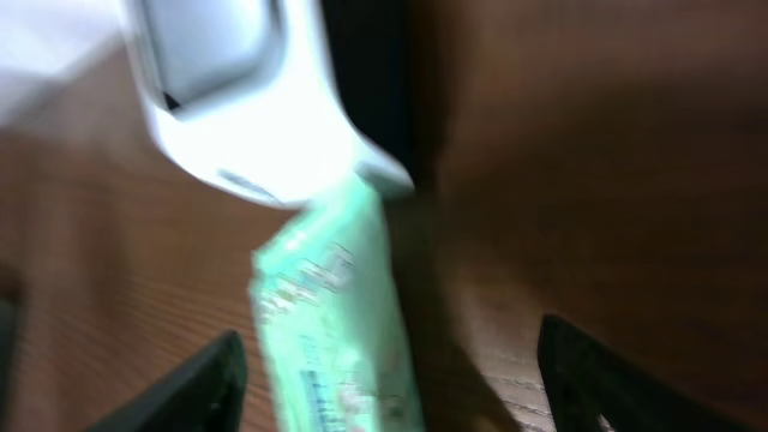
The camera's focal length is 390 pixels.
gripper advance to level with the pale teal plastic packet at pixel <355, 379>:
0.9 cm
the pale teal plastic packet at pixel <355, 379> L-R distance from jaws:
Left 0.7 cm
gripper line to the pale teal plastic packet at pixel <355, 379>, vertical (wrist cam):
Down 1.7 cm
